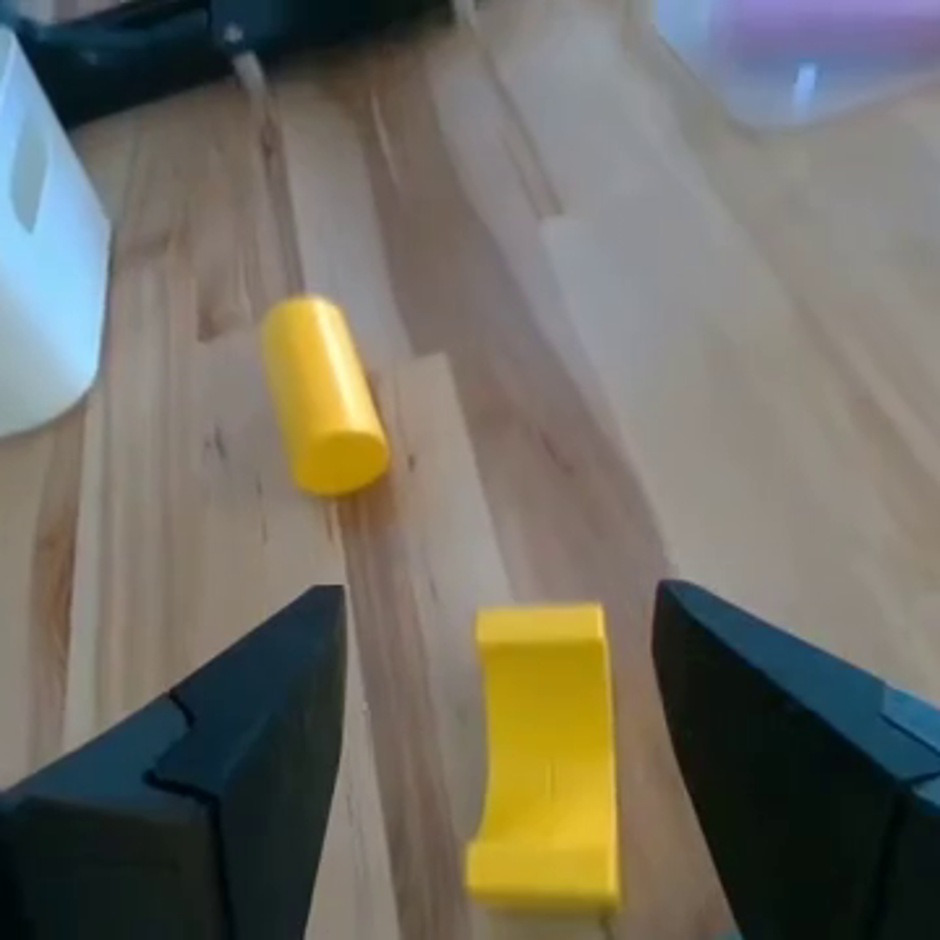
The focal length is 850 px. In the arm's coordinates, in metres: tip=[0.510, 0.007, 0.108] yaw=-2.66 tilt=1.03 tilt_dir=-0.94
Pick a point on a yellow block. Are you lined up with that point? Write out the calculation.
Yellow block: pixel (544, 862)
Where the gripper would land if lowered vertically: (578, 810)
Error right in the image: about -0.008 m
Error up in the image: about -0.011 m
Image right, in the arm's axes = (cos(yaw), sin(yaw)) = (cos(-2.66), sin(-2.66)) = (-0.886, -0.463)
Image up, in the arm's axes = (-sin(yaw), cos(yaw)) = (0.463, -0.886)
Move = error right * image right + error up * image up = -0.008 * (-0.886, -0.463) + (-0.011) * (0.463, -0.886) = (0.002, 0.013) m
Target = tip + move = (0.510, 0.007) + (0.002, 0.013) = (0.512, 0.020) m
Distance to move = sqrt(0.002^2 + 0.013^2) = 0.013 m
Lined up (within 0.02 m)? 0.013 < 0.02, so yes
